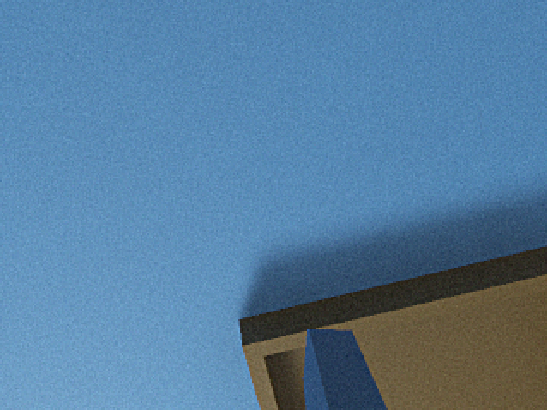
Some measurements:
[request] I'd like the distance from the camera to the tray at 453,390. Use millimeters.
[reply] 360
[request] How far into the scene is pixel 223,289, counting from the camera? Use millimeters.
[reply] 337
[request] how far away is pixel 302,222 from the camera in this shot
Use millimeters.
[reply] 329
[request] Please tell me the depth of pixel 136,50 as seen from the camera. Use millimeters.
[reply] 299
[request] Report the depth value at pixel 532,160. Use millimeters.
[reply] 327
